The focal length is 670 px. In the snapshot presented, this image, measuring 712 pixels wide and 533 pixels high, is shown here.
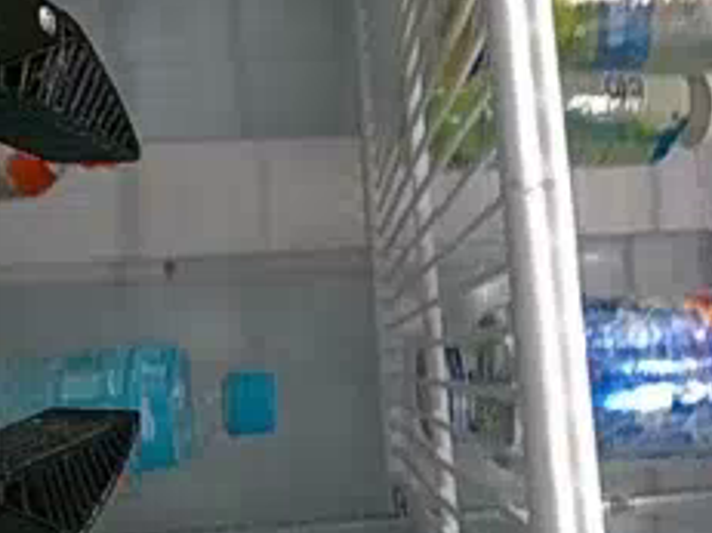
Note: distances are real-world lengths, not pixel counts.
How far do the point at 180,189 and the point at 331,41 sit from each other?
16.4 cm

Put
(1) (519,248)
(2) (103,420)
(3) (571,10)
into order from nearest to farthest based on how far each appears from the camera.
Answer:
(1) (519,248) → (2) (103,420) → (3) (571,10)

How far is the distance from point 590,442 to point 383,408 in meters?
0.335

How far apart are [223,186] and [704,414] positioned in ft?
1.227

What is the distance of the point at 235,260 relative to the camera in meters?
0.488

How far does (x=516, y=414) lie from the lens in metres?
0.192

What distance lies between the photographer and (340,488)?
0.465 m

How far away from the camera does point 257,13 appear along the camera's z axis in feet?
1.717

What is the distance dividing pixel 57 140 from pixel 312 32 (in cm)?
38.4

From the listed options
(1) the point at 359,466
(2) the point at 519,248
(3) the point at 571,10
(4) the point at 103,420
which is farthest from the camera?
(1) the point at 359,466

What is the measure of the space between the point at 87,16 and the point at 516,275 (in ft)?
1.582

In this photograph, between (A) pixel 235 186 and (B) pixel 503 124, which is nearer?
(B) pixel 503 124

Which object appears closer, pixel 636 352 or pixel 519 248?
pixel 519 248

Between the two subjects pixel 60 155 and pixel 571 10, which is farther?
pixel 571 10

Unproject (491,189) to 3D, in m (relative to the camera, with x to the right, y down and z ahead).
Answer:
(0.100, -0.056, 0.492)

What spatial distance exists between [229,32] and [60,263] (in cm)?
21.6

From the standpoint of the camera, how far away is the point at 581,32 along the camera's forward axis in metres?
0.225

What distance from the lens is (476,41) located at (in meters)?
0.222

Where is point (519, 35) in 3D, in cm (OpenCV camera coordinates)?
(3.8, -5.3, 15.4)

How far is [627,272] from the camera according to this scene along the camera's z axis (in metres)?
0.516

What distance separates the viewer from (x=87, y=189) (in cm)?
48.3

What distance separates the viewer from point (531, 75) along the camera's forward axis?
0.154 metres

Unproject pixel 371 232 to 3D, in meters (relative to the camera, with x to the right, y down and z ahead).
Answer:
(0.011, -0.024, 0.487)
